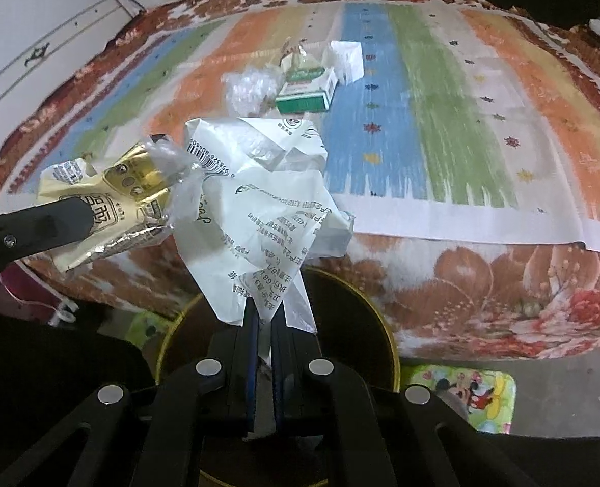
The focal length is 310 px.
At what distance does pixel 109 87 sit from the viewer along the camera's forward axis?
67.7 centimetres

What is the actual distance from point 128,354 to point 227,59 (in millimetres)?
604

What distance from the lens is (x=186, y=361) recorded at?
333 mm

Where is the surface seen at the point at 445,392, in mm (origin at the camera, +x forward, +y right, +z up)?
(433, 245, -243)

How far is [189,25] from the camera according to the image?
88.8 cm

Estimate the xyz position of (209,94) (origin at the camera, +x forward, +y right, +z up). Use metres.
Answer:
(0.497, -0.157, 0.267)

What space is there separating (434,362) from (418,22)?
0.745 m

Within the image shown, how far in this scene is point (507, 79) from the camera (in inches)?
15.83

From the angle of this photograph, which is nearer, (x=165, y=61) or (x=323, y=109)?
(x=323, y=109)

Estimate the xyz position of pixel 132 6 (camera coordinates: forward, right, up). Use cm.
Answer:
(105.7, -79.3, 119.1)

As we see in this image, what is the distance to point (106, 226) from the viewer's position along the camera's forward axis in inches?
4.36

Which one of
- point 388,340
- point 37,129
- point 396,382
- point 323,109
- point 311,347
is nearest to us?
point 311,347

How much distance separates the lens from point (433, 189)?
0.965 feet

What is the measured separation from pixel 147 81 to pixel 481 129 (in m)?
0.705

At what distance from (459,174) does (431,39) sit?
1.393 ft

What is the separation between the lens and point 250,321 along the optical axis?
10.1 centimetres

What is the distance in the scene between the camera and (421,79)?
424 mm

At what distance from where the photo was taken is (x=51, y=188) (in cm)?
10.3

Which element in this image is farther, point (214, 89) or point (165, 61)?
point (165, 61)

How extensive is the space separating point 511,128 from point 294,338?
16.41 inches

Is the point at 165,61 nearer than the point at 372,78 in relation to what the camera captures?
No

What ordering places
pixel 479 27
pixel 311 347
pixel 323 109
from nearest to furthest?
pixel 311 347, pixel 323 109, pixel 479 27

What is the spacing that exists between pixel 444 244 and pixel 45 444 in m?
0.308
